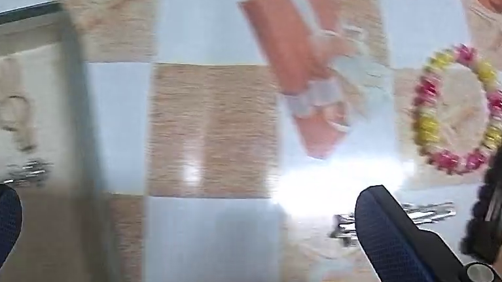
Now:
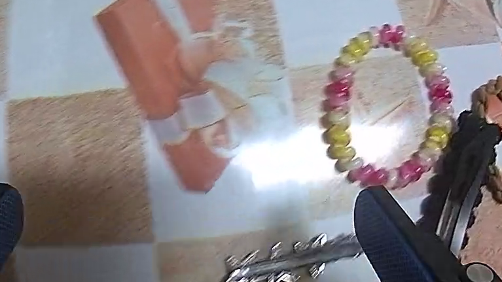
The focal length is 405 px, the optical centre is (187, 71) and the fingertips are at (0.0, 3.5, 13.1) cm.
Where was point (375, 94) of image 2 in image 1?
[451, 98]
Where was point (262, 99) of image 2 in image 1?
[372, 90]
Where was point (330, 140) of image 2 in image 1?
[418, 128]
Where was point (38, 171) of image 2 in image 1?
[180, 128]
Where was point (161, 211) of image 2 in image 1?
[287, 171]
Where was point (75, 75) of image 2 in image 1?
[221, 49]
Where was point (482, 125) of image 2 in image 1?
out of view
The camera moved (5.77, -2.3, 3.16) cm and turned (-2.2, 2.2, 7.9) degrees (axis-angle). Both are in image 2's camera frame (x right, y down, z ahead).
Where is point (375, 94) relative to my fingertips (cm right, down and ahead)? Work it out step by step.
Same point in image 1: (451, 98)
Lens distortion: too large to triangulate
Depth by eye ~ 16.8 cm
Right of the camera ~ 8.4 cm
Down from the camera ~ 1.0 cm
From the fingertips = (right, down, depth) - fingertips = (8.4, 1.0, 16.8) - (0.0, 3.5, 13.1) = (8.4, -2.5, 3.7) cm
Between the fingers? no
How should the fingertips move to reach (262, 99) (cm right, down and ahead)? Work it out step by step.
Same point in image 1: (372, 90)
Lens distortion: too large to triangulate
Depth by eye ~ 17.0 cm
Right of the camera = (x - centre x) * depth / focal length = (262 - 187) * 17.0 / 405 = 3.1 cm
Down from the camera = (y - centre y) * depth / focal length = (99 - 71) * 17.0 / 405 = 1.2 cm
From the fingertips = (right, down, depth) - fingertips = (3.1, 1.2, 17.0) - (0.0, 3.5, 13.1) = (3.1, -2.3, 3.9) cm
Between the fingers? no
